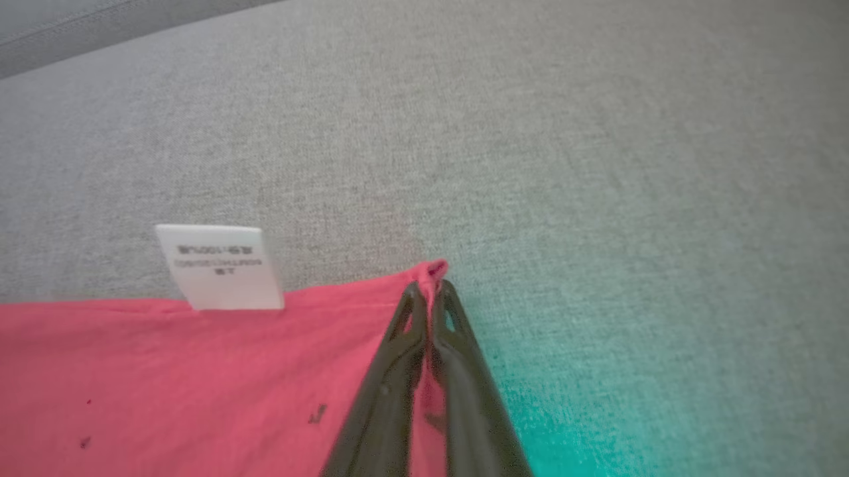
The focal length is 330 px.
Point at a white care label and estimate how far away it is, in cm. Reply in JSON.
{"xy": [219, 265], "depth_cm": 9.1}
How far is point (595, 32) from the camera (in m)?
0.16
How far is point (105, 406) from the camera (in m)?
0.10
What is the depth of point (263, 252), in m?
0.09
